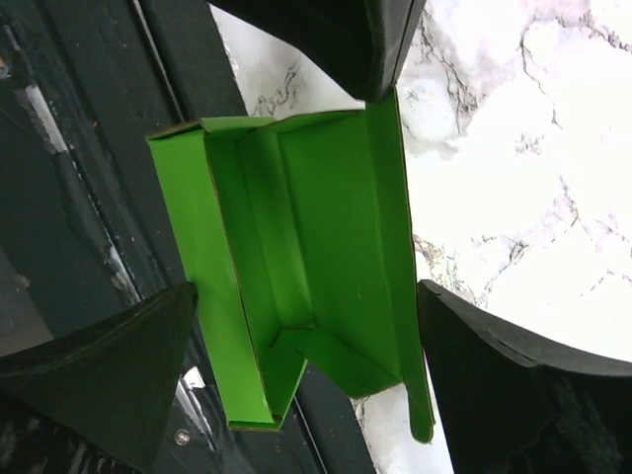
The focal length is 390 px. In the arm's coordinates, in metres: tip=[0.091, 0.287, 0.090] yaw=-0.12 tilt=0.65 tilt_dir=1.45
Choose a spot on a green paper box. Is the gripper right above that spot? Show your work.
Green paper box: pixel (288, 209)
Spot straight below the gripper: (307, 248)
Gap right in the image: about -0.010 m
Gap up in the image: about 0.021 m
Image right, in the arm's axes = (cos(yaw), sin(yaw)) = (cos(-0.12), sin(-0.12)) = (0.993, -0.120)
Image up, in the arm's axes = (-sin(yaw), cos(yaw)) = (0.120, 0.993)
Move = gap right * image right + gap up * image up = -0.010 * (0.993, -0.120) + 0.021 * (0.120, 0.993) = (-0.007, 0.022) m
Goal = tip + move = (0.091, 0.287) + (-0.007, 0.022) = (0.084, 0.309) m
Distance to move = sqrt((-0.007)^2 + 0.022^2) = 0.023 m
Lined up (within 0.02 m)? 0.023 >= 0.02, so no
